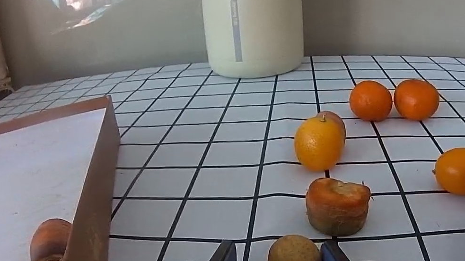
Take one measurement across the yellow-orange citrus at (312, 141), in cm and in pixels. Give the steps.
Actual size: about 3.5 cm
Opposite edges: (293, 141), (345, 141)
Apparent size = 345 - 293 = 52 px
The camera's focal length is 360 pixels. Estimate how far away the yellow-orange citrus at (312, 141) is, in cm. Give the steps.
Depth = focal length * actual size / apparent size = 360 * 3.5 / 52 = 24.2 cm
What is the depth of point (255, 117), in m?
0.339
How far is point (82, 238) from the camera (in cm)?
14.2
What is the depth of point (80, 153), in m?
0.286
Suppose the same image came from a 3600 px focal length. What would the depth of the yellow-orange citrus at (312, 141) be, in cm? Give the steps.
Depth = focal length * actual size / apparent size = 3600 * 3.5 / 52 = 242.3 cm
